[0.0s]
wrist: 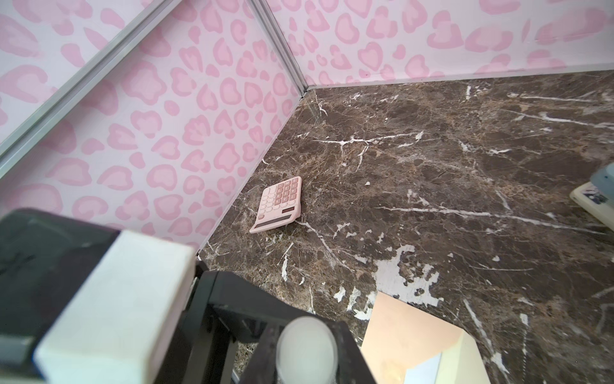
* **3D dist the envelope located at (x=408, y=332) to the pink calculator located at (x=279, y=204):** 13.3 inches.
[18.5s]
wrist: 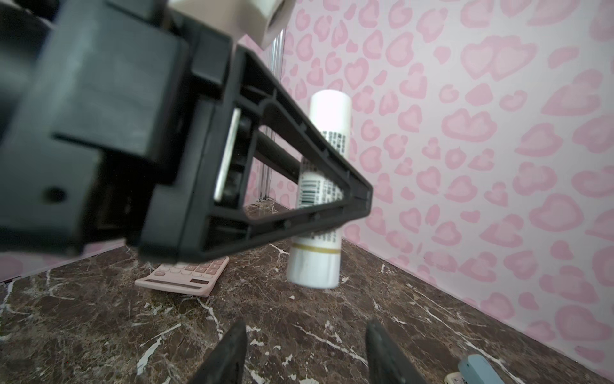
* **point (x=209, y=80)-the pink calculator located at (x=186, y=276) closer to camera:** Point (x=209, y=80).
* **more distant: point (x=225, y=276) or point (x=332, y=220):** Point (x=225, y=276).
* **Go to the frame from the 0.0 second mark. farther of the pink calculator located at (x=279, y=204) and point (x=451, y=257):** The pink calculator located at (x=279, y=204).
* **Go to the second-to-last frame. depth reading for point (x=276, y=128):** 31.5 inches.
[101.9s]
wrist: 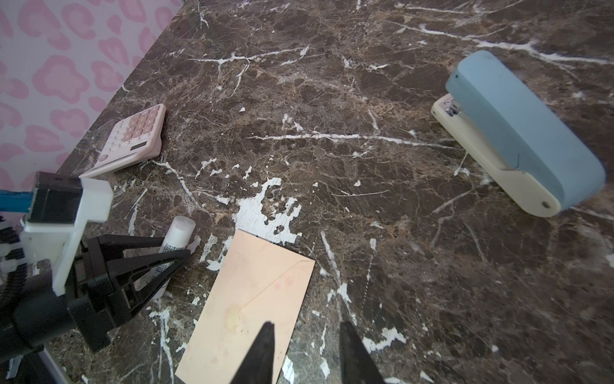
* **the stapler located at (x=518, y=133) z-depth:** 7.0 inches.
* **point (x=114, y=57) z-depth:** 21.2 inches.
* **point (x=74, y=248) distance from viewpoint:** 7.1 inches.
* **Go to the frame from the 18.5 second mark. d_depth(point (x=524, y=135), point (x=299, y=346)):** 3.2 inches.
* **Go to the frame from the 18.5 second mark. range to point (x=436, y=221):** 21.8 inches.
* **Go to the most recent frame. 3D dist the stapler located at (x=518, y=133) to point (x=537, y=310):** 5.5 inches.
